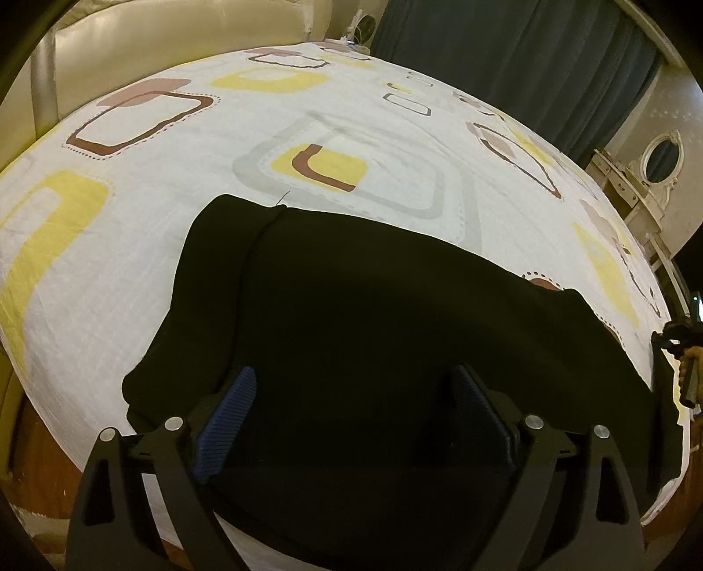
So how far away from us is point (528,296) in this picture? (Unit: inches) 6.7 in
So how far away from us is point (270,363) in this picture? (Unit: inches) 4.6 in
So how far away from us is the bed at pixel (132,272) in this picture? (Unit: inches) 5.0 in
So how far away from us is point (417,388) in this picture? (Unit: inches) 4.7 in
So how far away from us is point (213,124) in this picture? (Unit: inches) 9.7 in
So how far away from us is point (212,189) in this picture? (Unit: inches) 7.1 in
